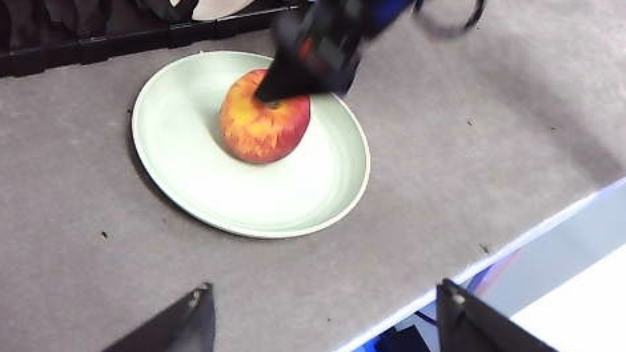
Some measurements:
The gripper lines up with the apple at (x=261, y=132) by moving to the left.
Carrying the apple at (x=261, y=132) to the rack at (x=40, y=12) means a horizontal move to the left in the frame.
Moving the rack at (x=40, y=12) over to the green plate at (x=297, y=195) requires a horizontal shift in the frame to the right.
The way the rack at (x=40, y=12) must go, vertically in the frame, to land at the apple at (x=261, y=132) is down.
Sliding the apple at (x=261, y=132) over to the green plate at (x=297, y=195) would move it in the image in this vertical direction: down.
